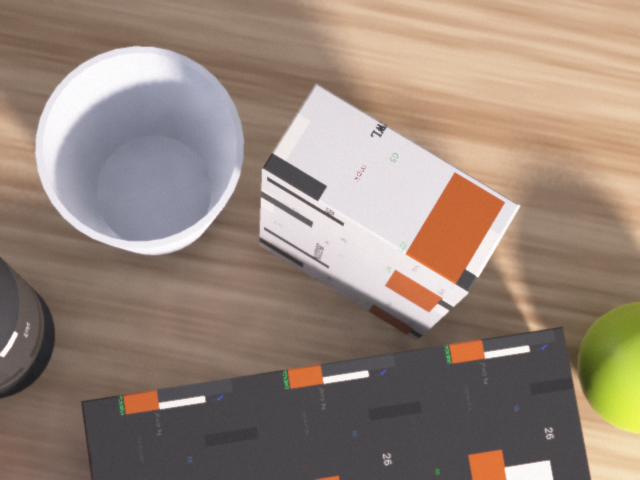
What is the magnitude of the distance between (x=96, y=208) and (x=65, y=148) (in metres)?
0.057

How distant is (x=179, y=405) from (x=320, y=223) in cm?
11.7

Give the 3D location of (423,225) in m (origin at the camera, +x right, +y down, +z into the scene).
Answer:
(0.039, -0.005, 0.557)

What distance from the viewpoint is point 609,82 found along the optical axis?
2.476ft

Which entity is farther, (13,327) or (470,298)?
(470,298)

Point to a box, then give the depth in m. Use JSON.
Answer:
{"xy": [377, 214], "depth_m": 0.557}

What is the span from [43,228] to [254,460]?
166 millimetres

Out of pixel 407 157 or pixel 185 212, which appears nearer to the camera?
pixel 407 157

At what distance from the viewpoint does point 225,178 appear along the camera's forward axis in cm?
67.0

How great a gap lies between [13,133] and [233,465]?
8.13 inches

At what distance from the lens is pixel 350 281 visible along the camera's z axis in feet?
2.225

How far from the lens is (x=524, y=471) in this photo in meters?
0.656

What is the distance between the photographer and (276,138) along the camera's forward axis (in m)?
0.742

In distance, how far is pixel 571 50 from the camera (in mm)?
757

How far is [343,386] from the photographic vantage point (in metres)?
0.659

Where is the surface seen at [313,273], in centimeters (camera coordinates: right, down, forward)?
(-0.3, 1.6, 71.6)

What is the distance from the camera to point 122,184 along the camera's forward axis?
2.396 ft

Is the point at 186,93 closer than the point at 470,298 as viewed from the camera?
Yes
